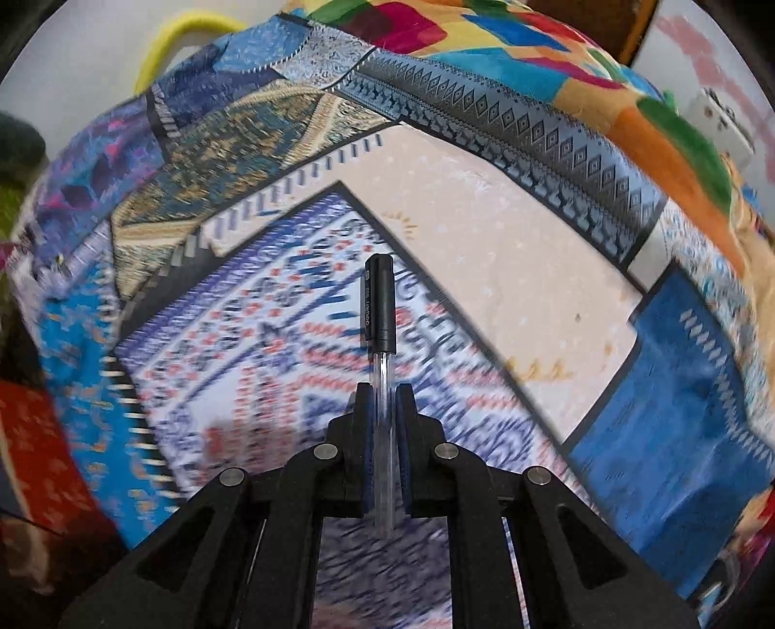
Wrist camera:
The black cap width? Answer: 1.4 centimetres
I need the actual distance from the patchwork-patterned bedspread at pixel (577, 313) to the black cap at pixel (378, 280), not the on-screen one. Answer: 11.8 centimetres
